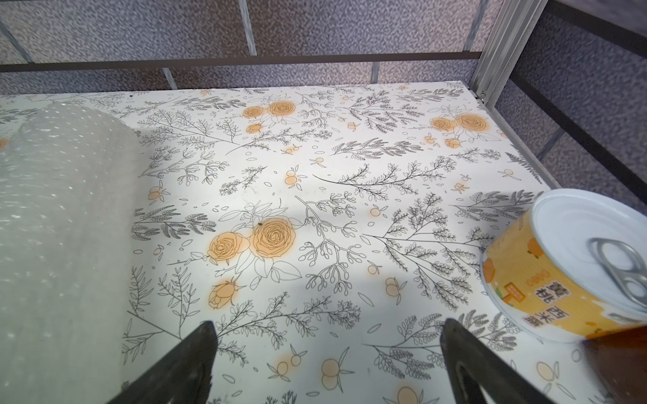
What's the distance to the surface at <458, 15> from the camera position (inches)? about 14.1 in
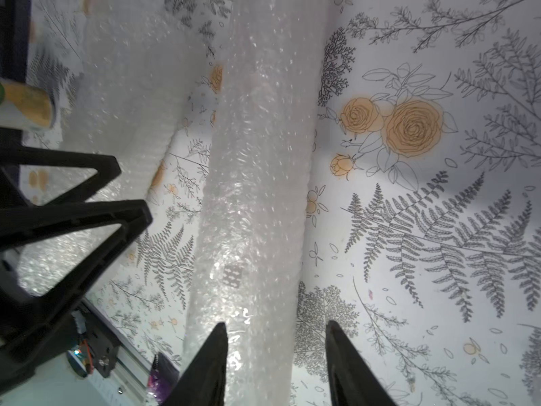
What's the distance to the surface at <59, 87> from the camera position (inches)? about 14.6 in
